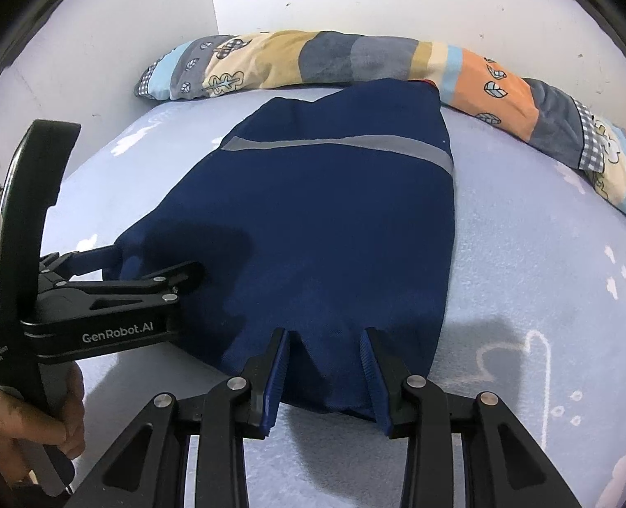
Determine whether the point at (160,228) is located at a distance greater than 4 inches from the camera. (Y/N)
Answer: Y
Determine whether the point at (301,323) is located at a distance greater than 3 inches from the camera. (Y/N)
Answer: Y
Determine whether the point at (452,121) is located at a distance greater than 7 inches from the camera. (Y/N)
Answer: Y
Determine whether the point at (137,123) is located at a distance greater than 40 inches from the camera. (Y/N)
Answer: N
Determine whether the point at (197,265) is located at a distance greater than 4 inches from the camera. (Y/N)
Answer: Y
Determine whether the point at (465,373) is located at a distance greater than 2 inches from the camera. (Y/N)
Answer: Y
